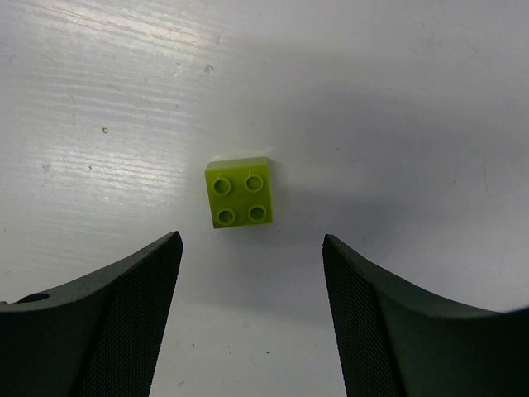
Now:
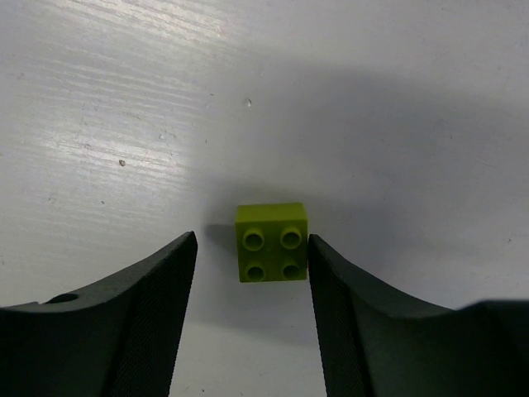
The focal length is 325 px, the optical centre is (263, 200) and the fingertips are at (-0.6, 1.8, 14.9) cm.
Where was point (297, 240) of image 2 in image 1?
[259, 183]
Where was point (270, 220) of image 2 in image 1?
[235, 167]
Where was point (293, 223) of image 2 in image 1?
[255, 169]
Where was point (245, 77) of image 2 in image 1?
[204, 46]
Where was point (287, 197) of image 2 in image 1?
[253, 152]
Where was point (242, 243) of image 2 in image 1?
[212, 189]
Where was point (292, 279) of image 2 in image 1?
[258, 220]
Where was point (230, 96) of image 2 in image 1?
[192, 63]
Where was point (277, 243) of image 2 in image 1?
[242, 187]
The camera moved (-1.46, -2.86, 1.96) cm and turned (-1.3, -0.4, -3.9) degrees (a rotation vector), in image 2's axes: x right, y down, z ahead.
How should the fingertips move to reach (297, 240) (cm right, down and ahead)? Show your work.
Match in image 1: (259, 183)
Lens distortion: small
Without the rotation = (259, 183) rotated by (1.3, 0.4, 3.9) degrees = (263, 175)
Disparity in y = 175 - 240 = -65 px
Pixels from centre = 175 - 200 = -25 px
Depth = (focal length * move down - pixels from centre * move ahead) / disparity = (325 * (-2.86) - (-25) * 1.96) / (-65) = (-929.5 - (-49)) / (-65) = -880.5 / (-65) = 13.5 cm
Right of the camera = (x - centre x) * depth / focal length = (297 - 263) * 13.5 / 325 = 1.4 cm
Down from the camera = (y - centre y) * depth / focal length = (240 - 200) * 13.5 / 325 = 1.7 cm
Offset = (right, down, depth) - fingertips = (1.4, 1.7, 13.5) - (-0.6, 1.8, 14.9) = (2.0, -0.1, -1.4) cm
Would closing now pinch that exact spot? maybe
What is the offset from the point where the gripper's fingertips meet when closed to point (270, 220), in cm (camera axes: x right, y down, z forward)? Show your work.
Match in image 1: (235, 167)
Lens distortion: small
Without the rotation = (235, 167) rotated by (1.3, 0.4, 3.9) degrees = (240, 158)
Disparity in y = 158 - 220 = -62 px
Pixels from centre = 158 - 200 = -42 px
Depth = (focal length * move down - pixels from centre * move ahead) / disparity = (325 * (-2.86) - (-42) * 1.96) / (-62) = (-929.5 - (-82.32)) / (-62) = -847.18 / (-62) = 13.7 cm
Right of the camera = (x - centre x) * depth / focal length = (270 - 263) * 13.7 / 325 = 0.3 cm
Down from the camera = (y - centre y) * depth / focal length = (220 - 200) * 13.7 / 325 = 0.8 cm
Offset = (right, down, depth) - fingertips = (0.3, 0.8, 13.7) - (-0.6, 1.8, 14.9) = (0.9, -1.0, -1.2) cm
Would closing now pinch that exact spot? maybe
